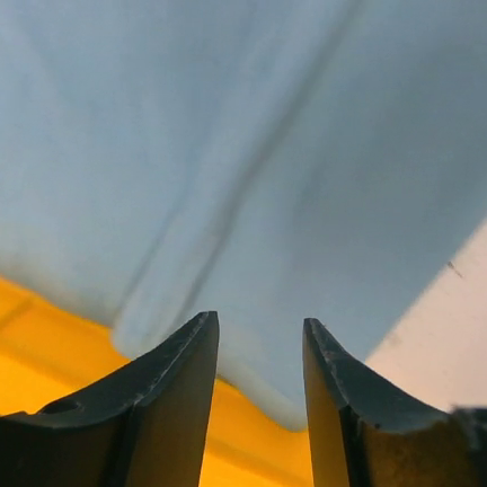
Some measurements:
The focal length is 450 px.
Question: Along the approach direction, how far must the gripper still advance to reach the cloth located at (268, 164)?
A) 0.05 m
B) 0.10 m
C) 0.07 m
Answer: B

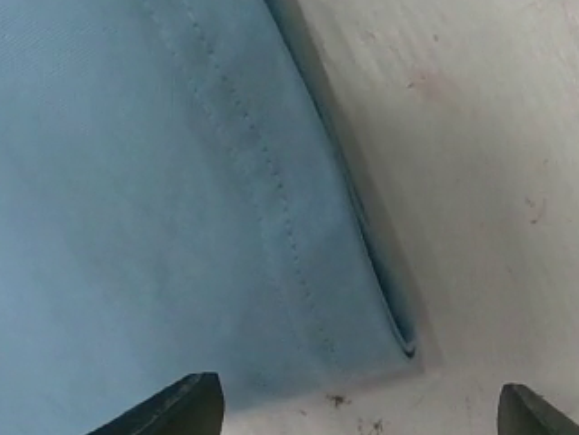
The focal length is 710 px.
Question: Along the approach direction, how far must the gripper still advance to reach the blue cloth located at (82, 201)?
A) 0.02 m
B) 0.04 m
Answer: B

